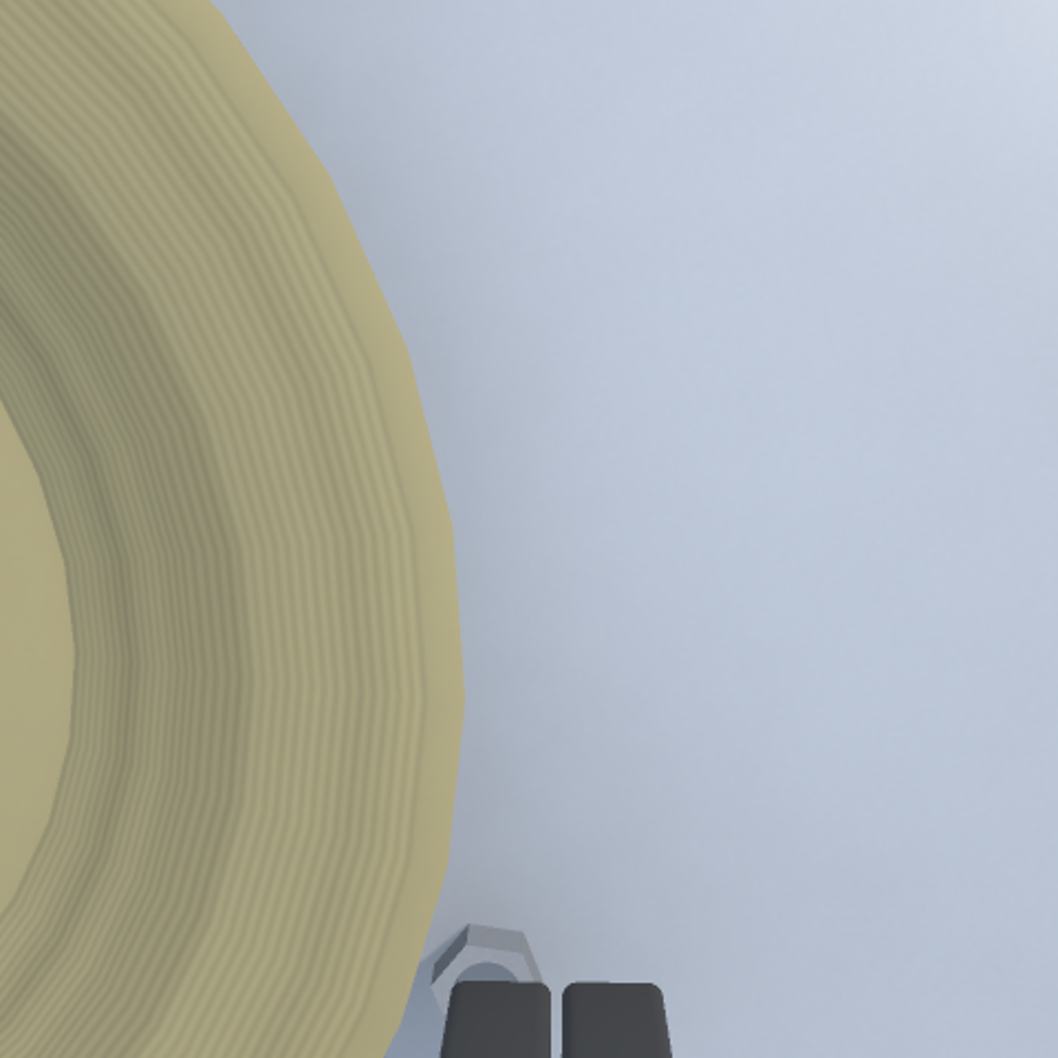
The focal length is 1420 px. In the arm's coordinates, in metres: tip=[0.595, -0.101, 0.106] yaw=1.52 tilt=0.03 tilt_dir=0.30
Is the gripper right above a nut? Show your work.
Nut: at (483, 951)
Where the gripper would land: (555, 979)
Offset right in the picture ≈ -0.007 m
Offset up in the picture ≈ 0.006 m
Picture right, in the arm's axes = (cos(yaw), sin(yaw)) = (cos(1.52), sin(1.52)) = (0.051, 0.999)
Picture up, in the arm's axes = (-sin(yaw), cos(yaw)) = (-0.999, 0.051)
Move = offset right × picture right + offset up × picture up = -0.007 × (0.051, 0.999) + 0.006 × (-0.999, 0.051) = (-0.006, -0.007) m
New position = tip + move = (0.595, -0.101) + (-0.006, -0.007) = (0.589, -0.108) m
Length of the move = √((-0.006)² + (-0.007)²) = 0.009 m
Lined up (within 0.02 m)? 0.009 < 0.02, so yes
